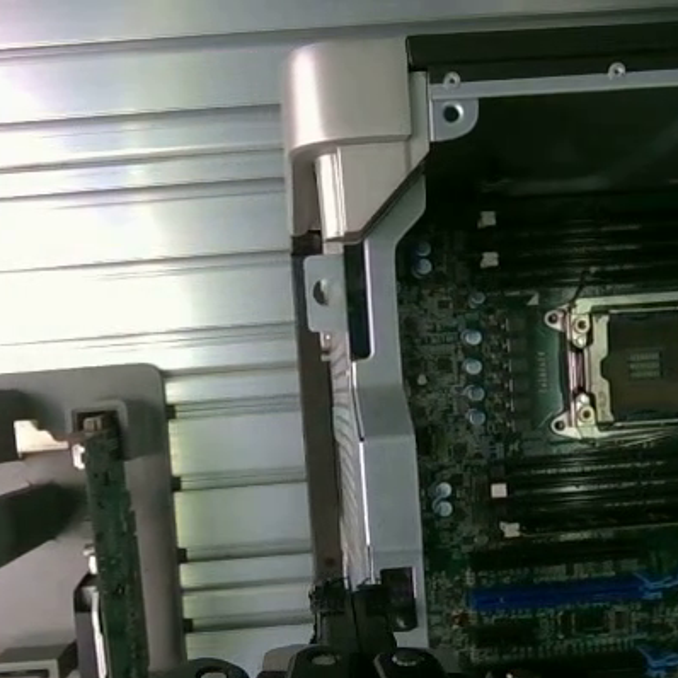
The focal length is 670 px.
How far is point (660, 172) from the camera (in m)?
0.33
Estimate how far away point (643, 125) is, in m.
0.25
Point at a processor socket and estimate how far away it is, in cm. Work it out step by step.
Position in the image: (643, 351)
Endpoints: (639, 295), (646, 431)
Size in the image = √((646 − 639)² + (431 − 295)²) = 136 px
True size ≈ 7.1 cm
Depth = focal length × true size ÷ size in the image = 670 × 7.1 ÷ 136 = 35.0 cm
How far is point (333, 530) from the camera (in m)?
0.35
